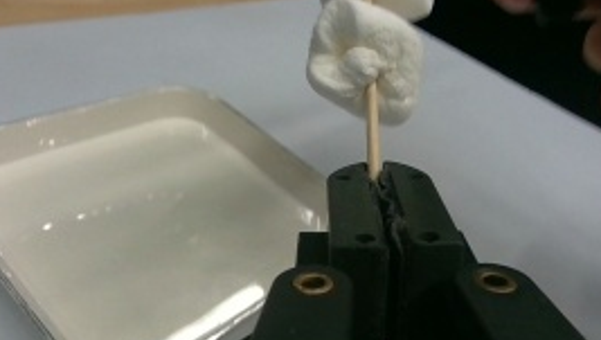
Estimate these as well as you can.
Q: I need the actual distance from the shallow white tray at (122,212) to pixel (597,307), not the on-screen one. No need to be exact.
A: Best guess: 0.26 m.
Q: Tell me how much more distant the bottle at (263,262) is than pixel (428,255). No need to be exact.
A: This photo doesn't show any bottle.
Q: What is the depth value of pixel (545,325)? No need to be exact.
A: About 0.06 m.
